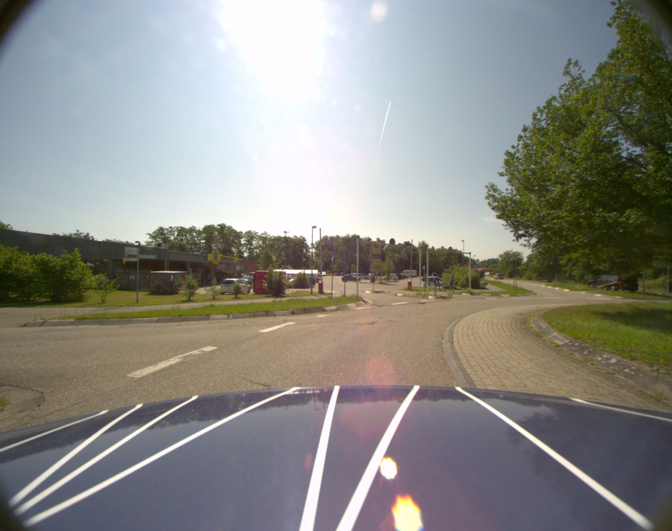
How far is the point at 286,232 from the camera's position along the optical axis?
33992 mm

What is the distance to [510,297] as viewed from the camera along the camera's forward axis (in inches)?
798

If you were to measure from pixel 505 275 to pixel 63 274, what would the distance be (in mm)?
87350

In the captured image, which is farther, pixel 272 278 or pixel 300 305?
pixel 272 278

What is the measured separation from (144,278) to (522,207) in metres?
38.9

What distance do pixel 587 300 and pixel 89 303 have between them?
3402cm

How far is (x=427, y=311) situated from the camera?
1142 cm

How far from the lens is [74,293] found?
46.8 feet

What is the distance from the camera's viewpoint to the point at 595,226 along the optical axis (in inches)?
244

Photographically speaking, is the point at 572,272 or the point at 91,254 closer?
the point at 91,254

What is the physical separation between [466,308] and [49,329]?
1658 cm

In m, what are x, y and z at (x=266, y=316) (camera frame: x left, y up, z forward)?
(2.79, -1.91, 9.28)

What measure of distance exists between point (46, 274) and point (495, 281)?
56.9m

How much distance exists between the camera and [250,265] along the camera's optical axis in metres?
74.1

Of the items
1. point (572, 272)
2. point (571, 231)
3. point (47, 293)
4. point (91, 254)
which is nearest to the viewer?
point (571, 231)

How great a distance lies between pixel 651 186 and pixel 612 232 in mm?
1396

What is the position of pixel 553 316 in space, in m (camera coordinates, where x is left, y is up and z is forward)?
(-7.69, -1.72, 8.40)

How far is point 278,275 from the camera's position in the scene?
19.5m

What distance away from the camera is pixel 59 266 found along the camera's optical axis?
1371cm

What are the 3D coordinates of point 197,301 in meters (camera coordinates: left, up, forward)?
(9.35, -2.20, 15.82)

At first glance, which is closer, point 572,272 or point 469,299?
point 469,299

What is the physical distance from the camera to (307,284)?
34.5 meters

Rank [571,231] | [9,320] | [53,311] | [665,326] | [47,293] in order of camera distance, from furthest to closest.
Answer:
1. [47,293]
2. [53,311]
3. [9,320]
4. [665,326]
5. [571,231]
